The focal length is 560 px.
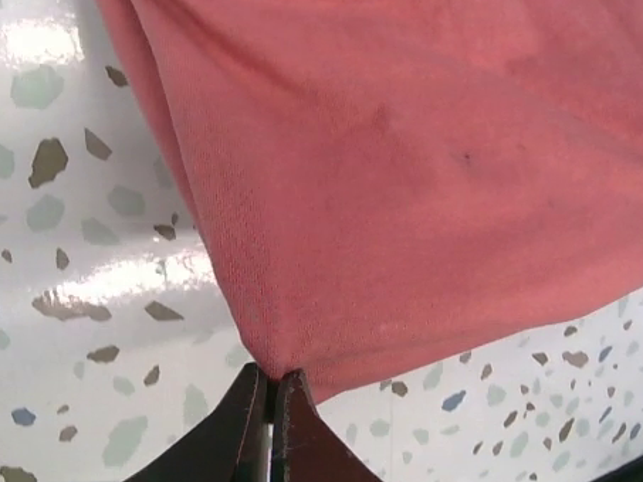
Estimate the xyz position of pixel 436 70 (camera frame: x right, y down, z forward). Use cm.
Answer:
(4.6, -6.9, 23.0)

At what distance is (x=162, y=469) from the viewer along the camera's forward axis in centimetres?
7.7

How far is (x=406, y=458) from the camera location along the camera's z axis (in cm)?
34.1

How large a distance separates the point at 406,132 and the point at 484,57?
68 mm

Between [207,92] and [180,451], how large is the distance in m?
0.122

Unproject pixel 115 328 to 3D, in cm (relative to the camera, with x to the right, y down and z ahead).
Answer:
(-9.1, 3.8, 23.8)

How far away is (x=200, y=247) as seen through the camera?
9.86 inches

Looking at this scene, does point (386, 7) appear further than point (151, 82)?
Yes

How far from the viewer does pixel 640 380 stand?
0.454 metres

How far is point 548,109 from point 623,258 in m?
0.069

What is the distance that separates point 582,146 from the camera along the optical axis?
0.229m

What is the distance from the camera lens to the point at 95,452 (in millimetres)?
244

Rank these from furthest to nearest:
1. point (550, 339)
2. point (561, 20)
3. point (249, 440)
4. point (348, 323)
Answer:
point (550, 339), point (561, 20), point (348, 323), point (249, 440)

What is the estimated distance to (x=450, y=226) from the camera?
0.643ft

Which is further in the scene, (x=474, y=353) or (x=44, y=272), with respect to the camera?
(x=474, y=353)

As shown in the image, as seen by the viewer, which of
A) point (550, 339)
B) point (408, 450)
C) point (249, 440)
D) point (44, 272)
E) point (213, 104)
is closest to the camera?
point (249, 440)

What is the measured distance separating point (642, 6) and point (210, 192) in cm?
22.6

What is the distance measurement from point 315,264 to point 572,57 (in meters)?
0.172

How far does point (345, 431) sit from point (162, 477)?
0.254m

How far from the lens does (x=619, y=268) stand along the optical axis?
8.98 inches

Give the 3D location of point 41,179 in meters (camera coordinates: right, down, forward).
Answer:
(-0.109, -0.024, 0.214)

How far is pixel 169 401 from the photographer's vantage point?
0.257 meters

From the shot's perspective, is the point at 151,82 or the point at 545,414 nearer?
the point at 151,82
